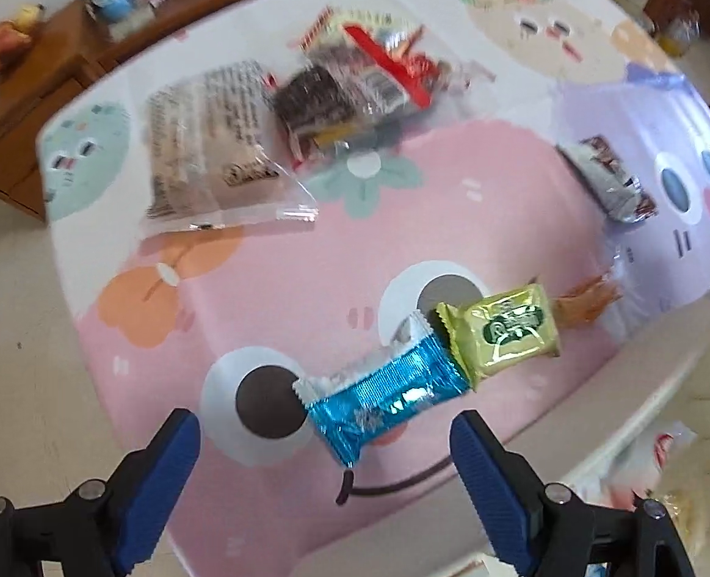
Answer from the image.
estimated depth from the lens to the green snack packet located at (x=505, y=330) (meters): 0.184
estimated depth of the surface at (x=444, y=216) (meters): 0.215
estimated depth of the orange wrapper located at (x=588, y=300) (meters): 0.196
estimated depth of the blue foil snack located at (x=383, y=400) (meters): 0.172
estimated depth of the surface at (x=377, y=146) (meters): 0.225
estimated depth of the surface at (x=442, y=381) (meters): 0.179
